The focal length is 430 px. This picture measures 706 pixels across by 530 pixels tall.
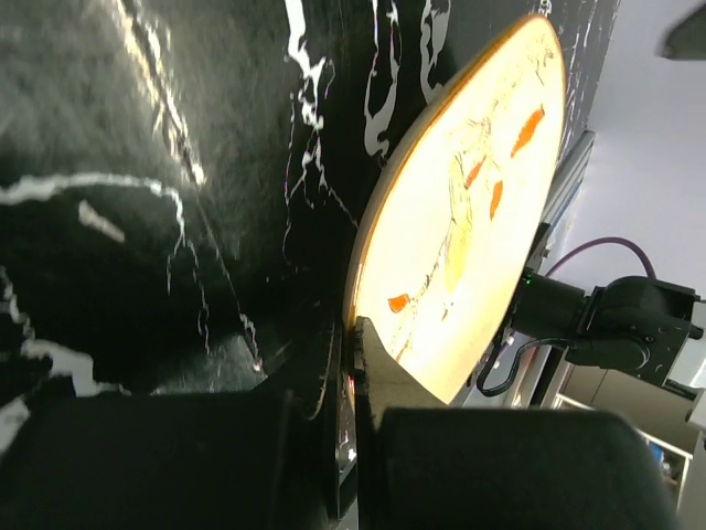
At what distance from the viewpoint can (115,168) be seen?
0.084 metres

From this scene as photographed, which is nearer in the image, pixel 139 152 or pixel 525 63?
pixel 139 152

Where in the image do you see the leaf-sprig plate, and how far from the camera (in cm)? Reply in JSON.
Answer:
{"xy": [463, 221], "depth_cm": 21.4}

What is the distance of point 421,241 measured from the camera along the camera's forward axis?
185 mm

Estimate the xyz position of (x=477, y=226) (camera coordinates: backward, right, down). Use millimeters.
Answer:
(-231, 66, -23)

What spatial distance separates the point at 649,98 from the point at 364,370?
0.609 m

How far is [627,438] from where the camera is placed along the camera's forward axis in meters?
0.032

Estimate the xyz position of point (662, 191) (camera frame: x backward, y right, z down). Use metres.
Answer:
(-0.586, 0.424, -0.107)

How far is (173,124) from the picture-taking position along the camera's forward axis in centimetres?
9.0

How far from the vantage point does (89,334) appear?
0.298 feet

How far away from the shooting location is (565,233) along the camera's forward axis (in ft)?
2.185

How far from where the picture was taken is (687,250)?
61.6 centimetres

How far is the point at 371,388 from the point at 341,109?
8.7 centimetres

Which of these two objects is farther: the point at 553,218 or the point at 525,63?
the point at 553,218

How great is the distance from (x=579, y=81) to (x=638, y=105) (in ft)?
0.675

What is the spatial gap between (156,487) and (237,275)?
0.309ft

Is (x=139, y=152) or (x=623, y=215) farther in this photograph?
(x=623, y=215)

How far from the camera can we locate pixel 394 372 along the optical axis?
95 mm
